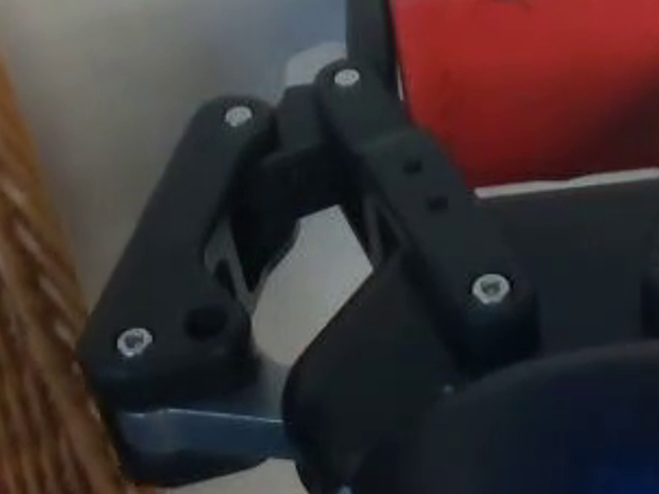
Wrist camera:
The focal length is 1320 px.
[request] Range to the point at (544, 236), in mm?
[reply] That's 153 mm.
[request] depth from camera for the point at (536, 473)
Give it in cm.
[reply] About 11.3 cm from the camera.
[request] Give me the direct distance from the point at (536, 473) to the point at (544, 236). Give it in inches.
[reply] About 1.8 in, straight-line.
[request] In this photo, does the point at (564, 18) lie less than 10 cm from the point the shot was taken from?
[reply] No
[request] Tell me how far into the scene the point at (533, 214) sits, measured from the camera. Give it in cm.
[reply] It's about 15.7 cm away.
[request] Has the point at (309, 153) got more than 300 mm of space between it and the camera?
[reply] No
